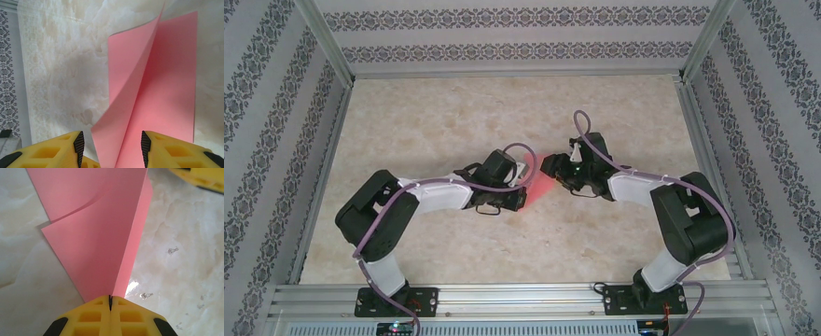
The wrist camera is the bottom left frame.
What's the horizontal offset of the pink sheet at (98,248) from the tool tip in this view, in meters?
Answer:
Probably 0.010 m left.
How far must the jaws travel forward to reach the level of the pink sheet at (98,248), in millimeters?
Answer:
31 mm forward.
